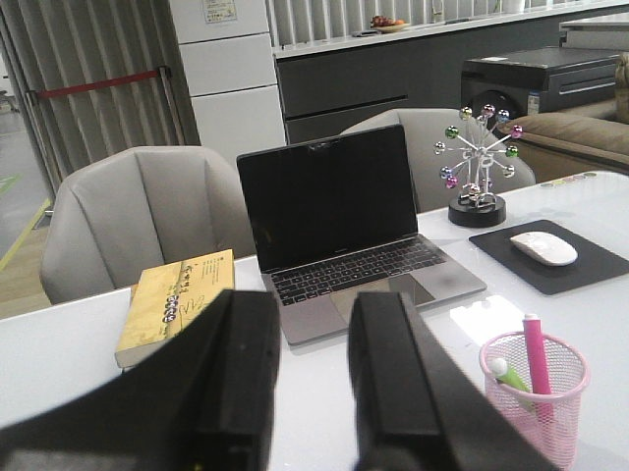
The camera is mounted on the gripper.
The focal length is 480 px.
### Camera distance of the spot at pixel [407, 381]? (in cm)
Maybe 8.1 cm.

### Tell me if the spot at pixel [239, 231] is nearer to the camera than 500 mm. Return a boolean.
False

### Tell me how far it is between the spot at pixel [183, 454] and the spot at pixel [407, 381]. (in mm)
Just about 37 mm.

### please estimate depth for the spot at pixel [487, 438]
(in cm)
I'd say 6.8 cm.

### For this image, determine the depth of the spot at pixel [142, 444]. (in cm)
6.0 cm, roughly.

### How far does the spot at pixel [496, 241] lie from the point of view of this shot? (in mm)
Looks like 837 mm.

